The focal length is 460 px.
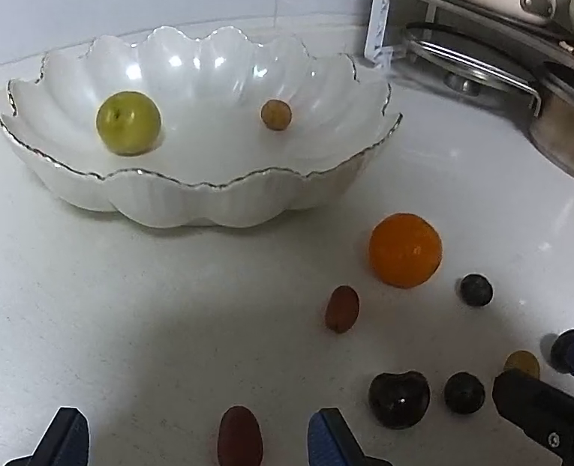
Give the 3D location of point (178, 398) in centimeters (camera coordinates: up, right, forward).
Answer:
(-7.7, -4.9, 19.9)

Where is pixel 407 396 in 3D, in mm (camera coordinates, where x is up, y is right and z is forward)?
(-71, 56, 193)

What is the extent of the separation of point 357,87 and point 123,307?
10.14 inches

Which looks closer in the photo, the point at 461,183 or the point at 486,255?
the point at 486,255

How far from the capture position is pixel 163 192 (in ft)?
0.724

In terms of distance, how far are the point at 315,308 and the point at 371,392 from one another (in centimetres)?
6.6

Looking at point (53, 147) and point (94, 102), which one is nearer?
point (53, 147)

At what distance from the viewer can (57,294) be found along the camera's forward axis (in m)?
0.235

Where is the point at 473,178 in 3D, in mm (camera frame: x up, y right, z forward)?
(54, 173, 402)

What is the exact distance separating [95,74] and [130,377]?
0.953 feet

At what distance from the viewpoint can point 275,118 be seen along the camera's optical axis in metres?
0.383

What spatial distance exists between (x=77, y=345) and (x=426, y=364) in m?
0.185

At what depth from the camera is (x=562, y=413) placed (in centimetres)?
12.5

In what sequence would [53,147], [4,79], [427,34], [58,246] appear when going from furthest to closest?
1. [427,34]
2. [4,79]
3. [53,147]
4. [58,246]

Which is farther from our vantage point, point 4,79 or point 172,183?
point 4,79

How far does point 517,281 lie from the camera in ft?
0.990

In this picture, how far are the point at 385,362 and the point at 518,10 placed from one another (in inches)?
17.29

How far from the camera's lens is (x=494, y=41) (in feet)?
2.078

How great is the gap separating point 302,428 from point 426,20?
0.647 m

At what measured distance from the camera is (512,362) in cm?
22.6

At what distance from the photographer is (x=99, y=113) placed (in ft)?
1.028

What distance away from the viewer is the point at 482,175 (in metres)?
0.412

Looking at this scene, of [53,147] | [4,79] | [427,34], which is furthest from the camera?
[427,34]
